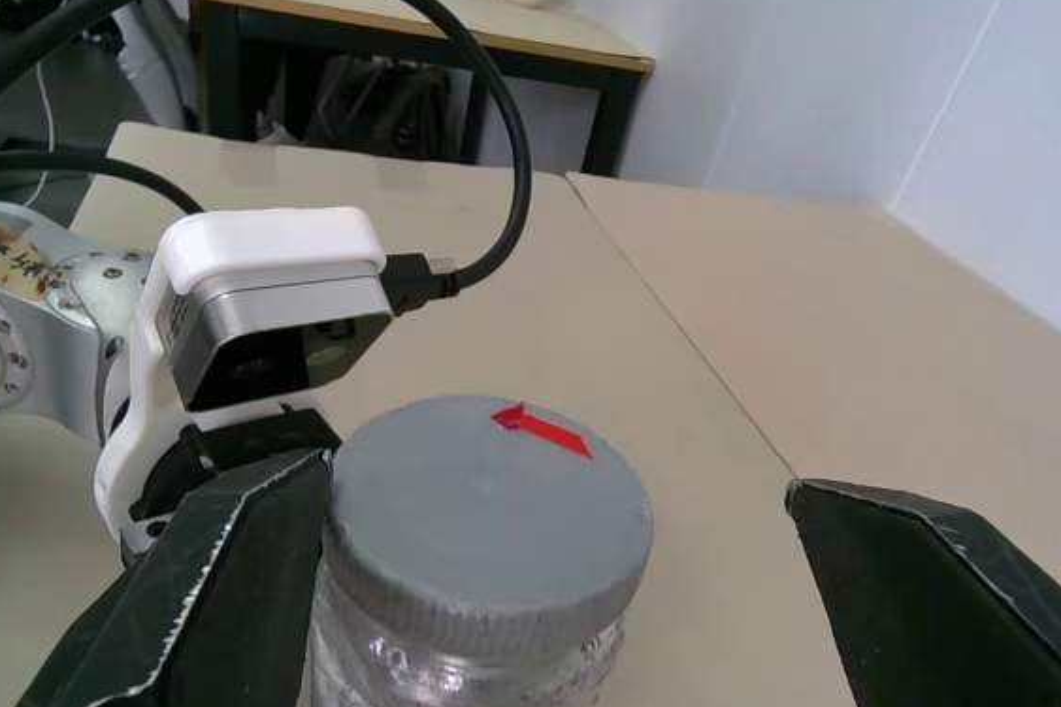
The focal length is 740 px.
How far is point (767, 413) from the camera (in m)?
0.44
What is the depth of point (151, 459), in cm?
18.3
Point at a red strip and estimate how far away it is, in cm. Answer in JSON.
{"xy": [513, 417], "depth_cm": 12.3}
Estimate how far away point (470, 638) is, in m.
0.09
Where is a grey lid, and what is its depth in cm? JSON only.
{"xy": [489, 540], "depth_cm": 10.0}
